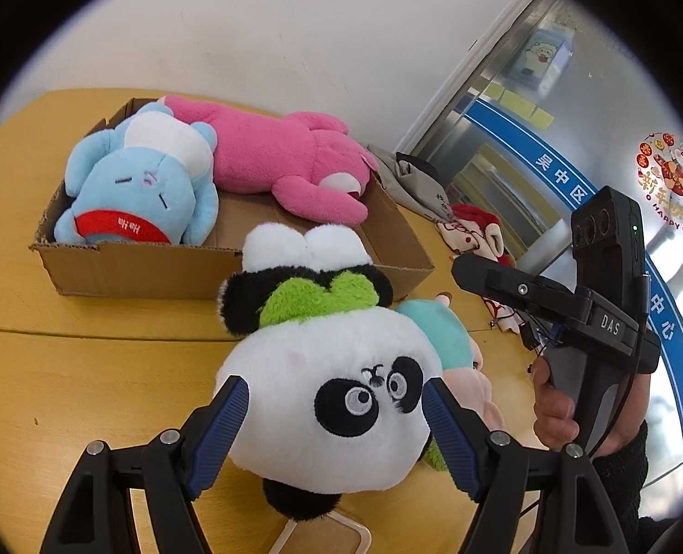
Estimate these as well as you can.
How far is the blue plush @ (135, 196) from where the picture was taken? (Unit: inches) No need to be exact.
7 in.
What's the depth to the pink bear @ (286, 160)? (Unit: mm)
363 mm.
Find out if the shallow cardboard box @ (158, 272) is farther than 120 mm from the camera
Yes.
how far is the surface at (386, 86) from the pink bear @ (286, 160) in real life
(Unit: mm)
718 mm.
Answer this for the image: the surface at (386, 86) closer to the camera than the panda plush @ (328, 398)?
No.
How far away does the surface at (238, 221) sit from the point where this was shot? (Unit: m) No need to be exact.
0.35 m.
